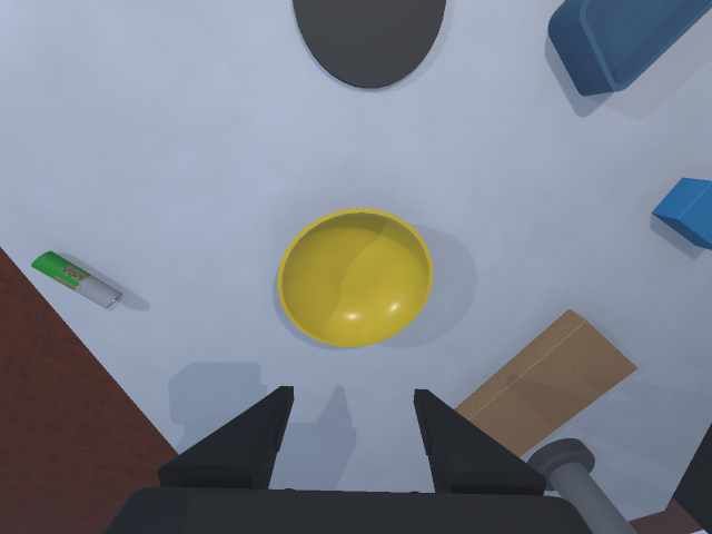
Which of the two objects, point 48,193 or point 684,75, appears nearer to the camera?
point 48,193

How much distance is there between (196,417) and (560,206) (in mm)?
393

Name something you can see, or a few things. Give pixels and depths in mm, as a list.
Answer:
- box [546, 384]: 302 mm
- battery [76, 278]: 197 mm
- bowl [355, 277]: 235 mm
- block [689, 210]: 232 mm

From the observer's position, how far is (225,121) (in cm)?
18.0

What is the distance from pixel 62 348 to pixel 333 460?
1.385 meters

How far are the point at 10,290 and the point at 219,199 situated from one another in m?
1.393

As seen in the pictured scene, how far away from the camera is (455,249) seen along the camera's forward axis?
242mm

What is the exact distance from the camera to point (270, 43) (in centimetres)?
16.7

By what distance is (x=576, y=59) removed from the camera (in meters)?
0.182

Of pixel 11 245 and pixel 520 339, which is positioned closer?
pixel 11 245

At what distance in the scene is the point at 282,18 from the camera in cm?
16.2

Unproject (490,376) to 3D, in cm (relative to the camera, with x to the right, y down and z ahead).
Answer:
(15.1, 12.3, 31.6)

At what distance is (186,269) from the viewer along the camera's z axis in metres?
0.217

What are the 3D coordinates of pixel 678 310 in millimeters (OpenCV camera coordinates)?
(358, 49, 312)

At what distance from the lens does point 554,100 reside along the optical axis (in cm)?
20.1

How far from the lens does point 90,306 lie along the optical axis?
0.219 meters

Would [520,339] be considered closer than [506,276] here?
No

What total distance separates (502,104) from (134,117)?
0.242m
